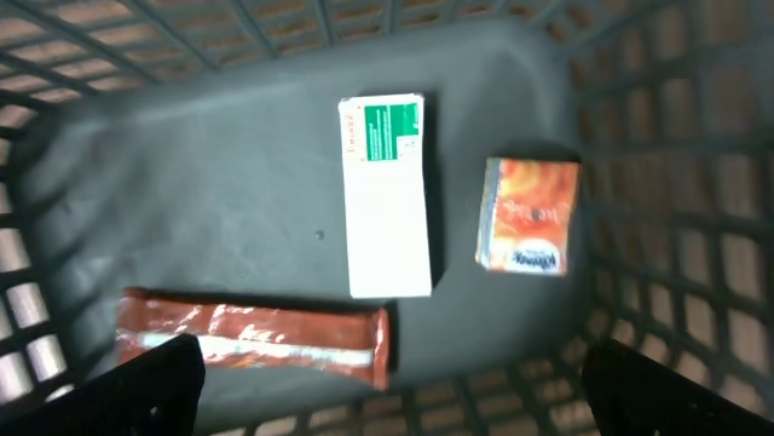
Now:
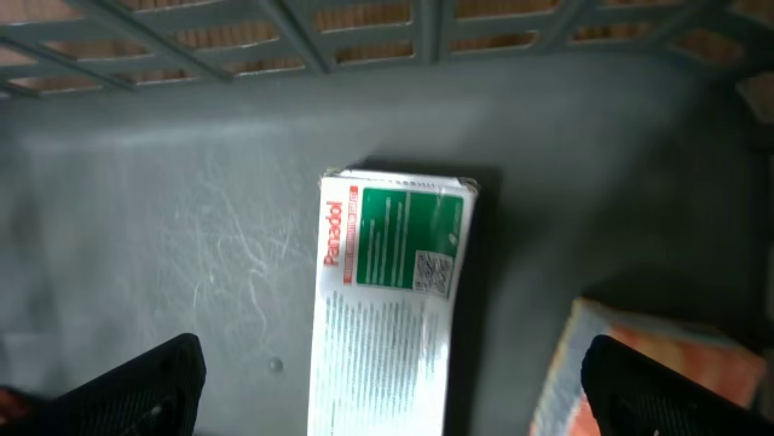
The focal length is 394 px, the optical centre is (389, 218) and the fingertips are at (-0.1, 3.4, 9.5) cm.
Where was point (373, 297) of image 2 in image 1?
[377, 167]
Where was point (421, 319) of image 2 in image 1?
[405, 174]
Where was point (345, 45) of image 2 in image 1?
[346, 27]
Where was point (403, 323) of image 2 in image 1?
[396, 179]
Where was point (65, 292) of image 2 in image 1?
[173, 212]
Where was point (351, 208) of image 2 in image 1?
[359, 118]
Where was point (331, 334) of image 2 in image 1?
[357, 192]
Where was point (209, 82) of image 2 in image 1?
[264, 60]
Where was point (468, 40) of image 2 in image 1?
[407, 19]
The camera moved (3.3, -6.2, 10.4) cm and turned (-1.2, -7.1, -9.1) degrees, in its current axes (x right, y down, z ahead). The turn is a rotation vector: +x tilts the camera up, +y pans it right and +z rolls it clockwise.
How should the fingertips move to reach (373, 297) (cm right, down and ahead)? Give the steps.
Same point in image 1: (377, 167)
Lens distortion: small
Corrected for the turn = (377, 167) rotated by (1.2, 7.1, 9.1) degrees = (435, 161)
Parallax in y = 161 - 297 = -136 px
Pixels from centre = 161 - 218 = -57 px
Depth = (focal length × move down - pixels from centre × move ahead) / parallax = (394 × (-6.2) - (-57) × 10.4) / (-136) = (-2442.8 - (-592.8)) / (-136) = -1850 / (-136) = 13.6 cm
Right of the camera = (x - centre x) × depth / focal length = (373 - 389) × 13.6 / 394 = -0.6 cm
Down from the camera = (y - centre y) × depth / focal length = (297 - 218) × 13.6 / 394 = 2.7 cm
From the fingertips = (right, down, depth) - fingertips = (-0.6, 2.7, 13.6) - (-0.1, 3.4, 9.5) = (-0.5, -0.7, 4.1) cm
Between the fingers? no
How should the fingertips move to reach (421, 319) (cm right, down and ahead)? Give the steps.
Same point in image 1: (405, 174)
Lens distortion: small
Corrected for the turn = (405, 174) rotated by (1.2, 7.1, 9.1) degrees = (462, 172)
Parallax in y = 172 - 319 = -147 px
Pixels from centre = 172 - 218 = -46 px
Depth = (focal length × move down - pixels from centre × move ahead) / parallax = (394 × (-6.2) - (-46) × 10.4) / (-147) = (-2442.8 - (-478.4)) / (-147) = -1964.4 / (-147) = 13.4 cm
Right of the camera = (x - centre x) × depth / focal length = (421 - 389) × 13.4 / 394 = 1.1 cm
Down from the camera = (y - centre y) × depth / focal length = (319 - 218) × 13.4 / 394 = 3.4 cm
From the fingertips = (right, down, depth) - fingertips = (1.1, 3.4, 13.4) - (-0.1, 3.4, 9.5) = (1.2, 0.0, 3.9) cm
Between the fingers? no
